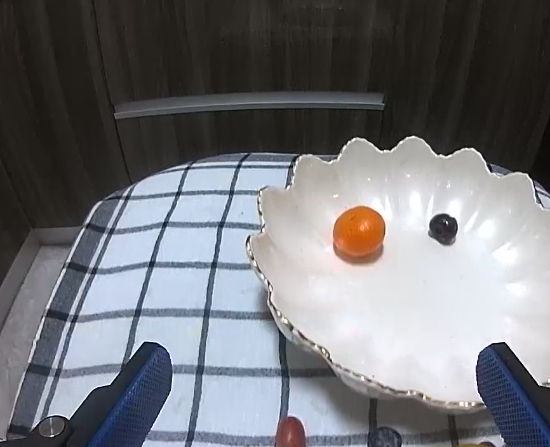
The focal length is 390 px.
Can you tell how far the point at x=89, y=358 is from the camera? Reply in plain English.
Approximately 273 millimeters.
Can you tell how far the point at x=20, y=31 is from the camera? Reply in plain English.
Approximately 632 millimeters.
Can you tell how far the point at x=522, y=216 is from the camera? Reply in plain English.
Approximately 317 millimeters.
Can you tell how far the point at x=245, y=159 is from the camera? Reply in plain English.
Approximately 479 millimeters.
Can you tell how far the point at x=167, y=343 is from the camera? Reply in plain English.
Approximately 285 millimeters.
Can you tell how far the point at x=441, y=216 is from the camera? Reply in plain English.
Approximately 343 millimeters.
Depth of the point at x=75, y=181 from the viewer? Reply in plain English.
Maybe 895 millimeters.
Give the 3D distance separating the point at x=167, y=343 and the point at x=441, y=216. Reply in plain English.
Just about 266 millimeters.
